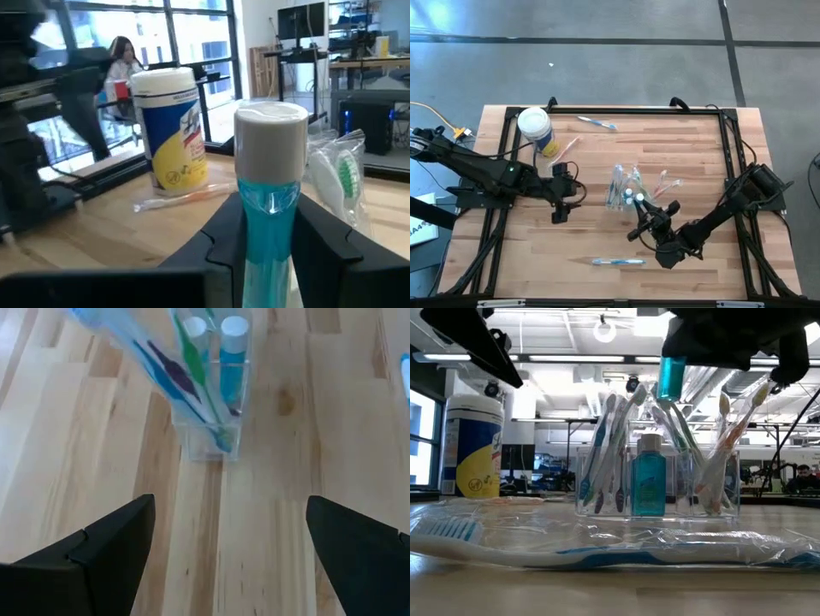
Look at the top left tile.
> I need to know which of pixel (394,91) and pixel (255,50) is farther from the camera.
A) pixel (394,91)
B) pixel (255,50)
B
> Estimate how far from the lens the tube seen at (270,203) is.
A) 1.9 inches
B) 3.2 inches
B
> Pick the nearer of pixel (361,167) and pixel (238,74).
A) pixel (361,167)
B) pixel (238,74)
A
